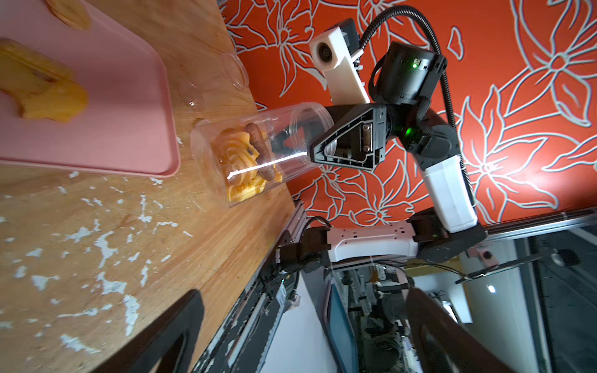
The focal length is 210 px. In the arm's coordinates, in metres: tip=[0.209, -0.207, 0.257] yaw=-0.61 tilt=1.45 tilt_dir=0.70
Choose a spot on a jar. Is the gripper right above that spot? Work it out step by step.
Jar: pixel (258, 151)
Spot straight below the gripper: (35, 352)
Gap right in the picture ≈ -0.016 m, after correcting for the viewing angle (in raw pixels, the point is right of the landing spot)
Gap up in the picture ≈ 0.108 m
Picture right, in the arm's axes = (cos(yaw), sin(yaw)) = (cos(-0.61), sin(-0.61)) = (0.820, -0.573)
Picture up, in the arm's axes = (-sin(yaw), cos(yaw)) = (0.573, 0.820)
Move = gap right * picture right + gap up * picture up = -0.016 * (0.820, -0.573) + 0.108 * (0.573, 0.820) = (0.049, 0.098) m
Goal = tip + move = (0.209, -0.207) + (0.049, 0.098) = (0.258, -0.109) m
Distance to move = sqrt(0.049^2 + 0.098^2) = 0.110 m
Lined up (within 0.02 m)? 0.110 >= 0.02, so no
